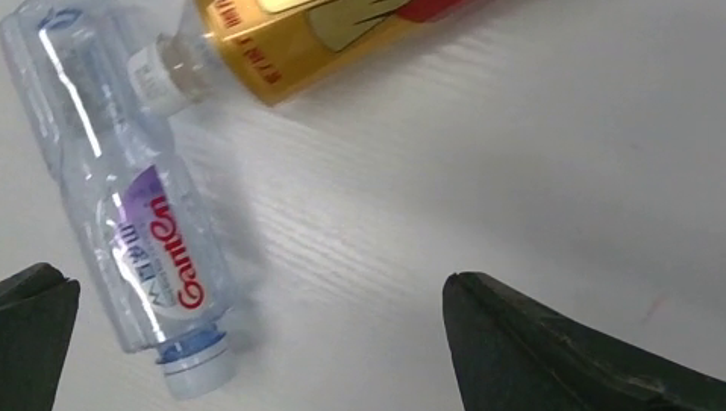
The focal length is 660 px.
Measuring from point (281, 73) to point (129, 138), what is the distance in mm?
75

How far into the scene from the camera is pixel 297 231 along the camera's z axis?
30.0cm

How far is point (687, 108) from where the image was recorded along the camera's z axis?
0.895 feet

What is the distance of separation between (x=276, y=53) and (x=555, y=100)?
4.67 inches

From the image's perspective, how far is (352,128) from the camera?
0.29m

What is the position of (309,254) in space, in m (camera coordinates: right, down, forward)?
(-0.025, 0.022, 0.301)

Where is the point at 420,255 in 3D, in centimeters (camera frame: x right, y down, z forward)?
(2.4, 2.2, 29.4)

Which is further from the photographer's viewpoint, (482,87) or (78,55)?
(482,87)

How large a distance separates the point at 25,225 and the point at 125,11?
0.12m

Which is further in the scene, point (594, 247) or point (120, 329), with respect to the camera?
point (594, 247)

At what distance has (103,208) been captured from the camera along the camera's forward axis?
0.26 m

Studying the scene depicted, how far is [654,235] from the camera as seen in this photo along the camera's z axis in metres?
0.28

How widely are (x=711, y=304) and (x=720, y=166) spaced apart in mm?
55

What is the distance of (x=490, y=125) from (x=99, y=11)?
172 mm

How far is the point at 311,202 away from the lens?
11.69 inches

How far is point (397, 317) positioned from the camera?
11.79 inches

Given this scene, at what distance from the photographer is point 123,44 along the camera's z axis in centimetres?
26.7

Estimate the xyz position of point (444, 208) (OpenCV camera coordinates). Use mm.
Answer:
(34, 1, 290)

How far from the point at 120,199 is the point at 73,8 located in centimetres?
8.4

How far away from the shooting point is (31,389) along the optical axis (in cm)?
11.6
